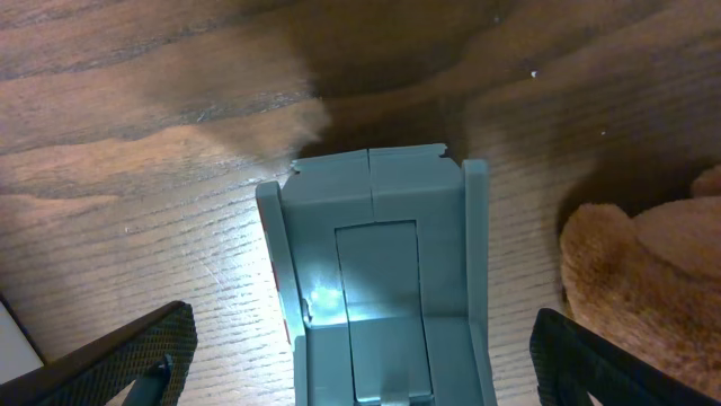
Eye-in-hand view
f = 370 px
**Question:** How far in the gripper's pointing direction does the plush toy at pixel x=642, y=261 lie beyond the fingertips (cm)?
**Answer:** 1.8 cm

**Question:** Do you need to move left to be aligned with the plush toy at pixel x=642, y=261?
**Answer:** nope

